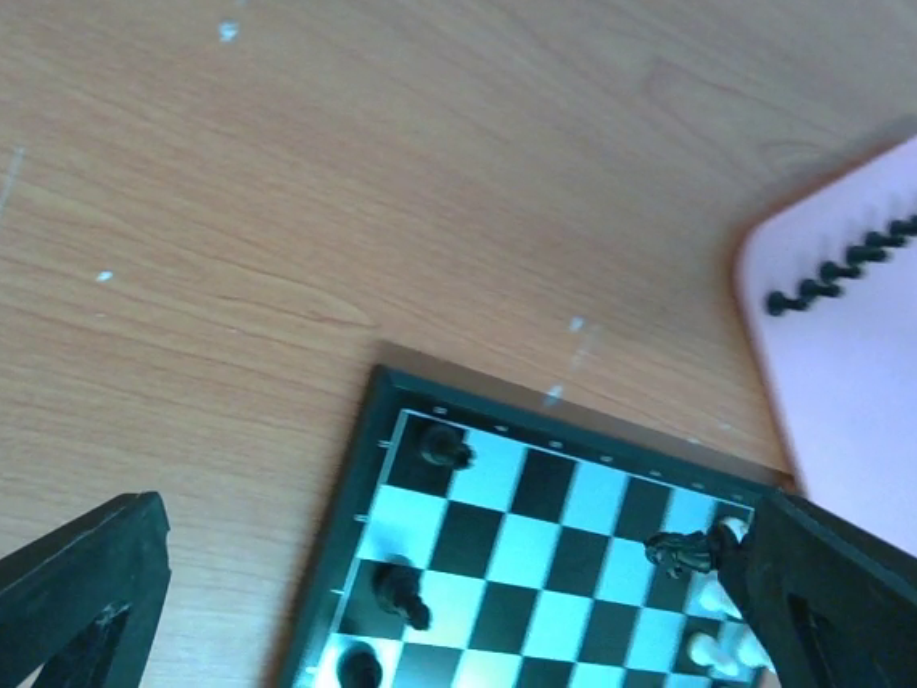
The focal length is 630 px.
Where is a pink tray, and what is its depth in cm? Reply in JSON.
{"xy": [869, 370], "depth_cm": 41.7}
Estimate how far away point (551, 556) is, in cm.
29.9
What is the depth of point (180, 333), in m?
0.24
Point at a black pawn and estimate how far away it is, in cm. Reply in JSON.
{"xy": [444, 447], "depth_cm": 27.2}
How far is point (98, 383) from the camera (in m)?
0.23
